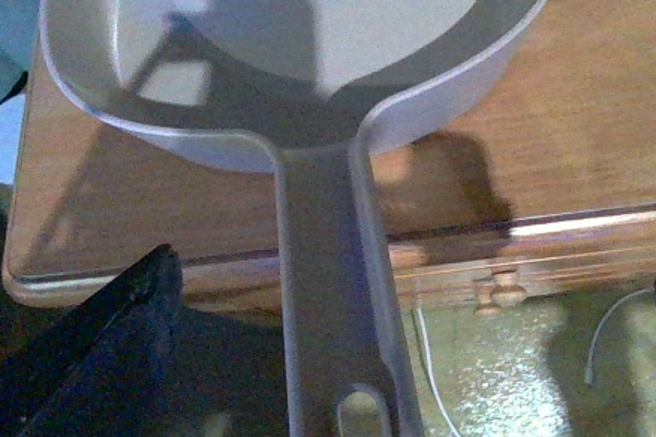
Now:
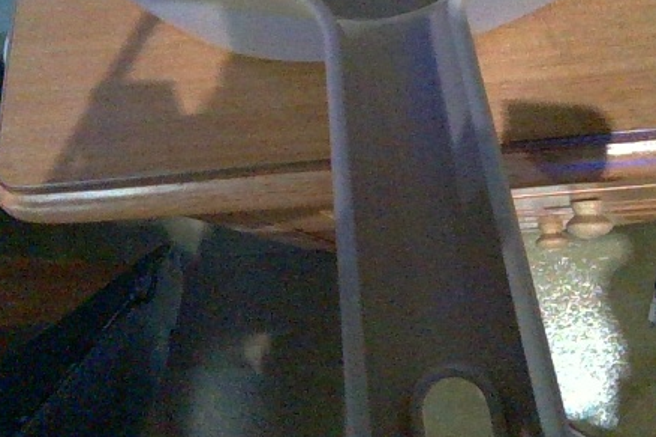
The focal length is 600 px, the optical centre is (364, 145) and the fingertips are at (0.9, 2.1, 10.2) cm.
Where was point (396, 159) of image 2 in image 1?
[323, 246]
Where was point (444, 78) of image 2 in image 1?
[355, 191]
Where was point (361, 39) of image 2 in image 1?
[297, 162]
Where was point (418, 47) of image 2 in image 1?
[338, 168]
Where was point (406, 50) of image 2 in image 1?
[330, 170]
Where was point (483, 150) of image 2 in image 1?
[378, 240]
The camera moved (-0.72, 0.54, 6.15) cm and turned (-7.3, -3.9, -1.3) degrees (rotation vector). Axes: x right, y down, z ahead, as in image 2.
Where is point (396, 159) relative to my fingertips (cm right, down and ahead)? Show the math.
Match in image 1: (323, 246)
Lens distortion: small
Without the rotation = (323, 246) rotated by (7.3, 3.9, 1.3) degrees = (363, 168)
Shift in x = 363 - 396 = -33 px
Pixels from centre = 363 - 364 = -1 px
Depth = (focal length * move right - pixels from centre * move ahead) / shift = (600 * (-0.72) - (-1) * 6.15) / (-33) = (-432 - (-6.15)) / (-33) = -425.85 / (-33) = 12.9 cm
Right of the camera = (x - centre x) * depth / focal length = (396 - 364) * 12.9 / 600 = 0.7 cm
Down from the camera = (y - centre y) * depth / focal length = (159 - 145) * 12.9 / 600 = 0.3 cm
From the fingertips = (right, down, depth) - fingertips = (0.7, 0.3, 12.9) - (0.9, 2.1, 10.2) = (-0.2, -1.8, 2.7) cm
Between the fingers? no
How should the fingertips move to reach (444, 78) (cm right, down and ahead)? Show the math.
Match in image 1: (355, 191)
Lens distortion: small
Without the rotation = (355, 191) rotated by (7.3, 3.9, 1.3) degrees = (396, 115)
Shift in x = 396 - 444 = -48 px
Pixels from centre = 396 - 364 = 32 px
Depth = (focal length * move right - pixels from centre * move ahead) / shift = (600 * (-0.72) - 32 * 6.15) / (-48) = (-432 - 196.8) / (-48) = -628.8 / (-48) = 13.1 cm
Right of the camera = (x - centre x) * depth / focal length = (444 - 364) * 13.1 / 600 = 1.7 cm
Down from the camera = (y - centre y) * depth / focal length = (78 - 145) * 13.1 / 600 = -1.5 cm
From the fingertips = (right, down, depth) - fingertips = (1.7, -1.5, 13.1) - (0.9, 2.1, 10.2) = (0.8, -3.6, 2.9) cm
Between the fingers? no
